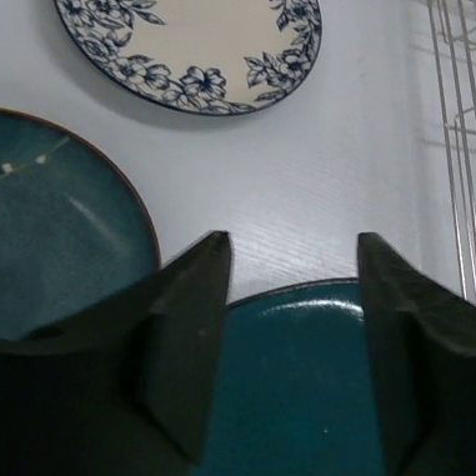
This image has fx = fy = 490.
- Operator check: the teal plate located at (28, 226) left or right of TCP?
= left
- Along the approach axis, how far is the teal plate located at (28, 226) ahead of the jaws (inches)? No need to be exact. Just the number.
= 4
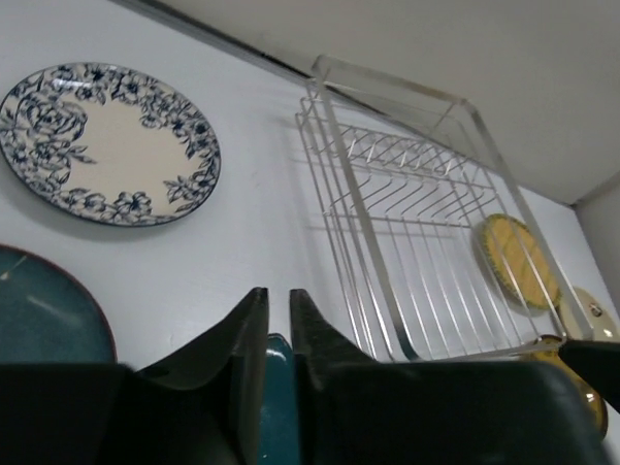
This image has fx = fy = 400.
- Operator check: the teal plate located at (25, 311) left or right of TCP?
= left
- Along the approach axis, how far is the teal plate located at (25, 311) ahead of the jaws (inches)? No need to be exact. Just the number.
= 3
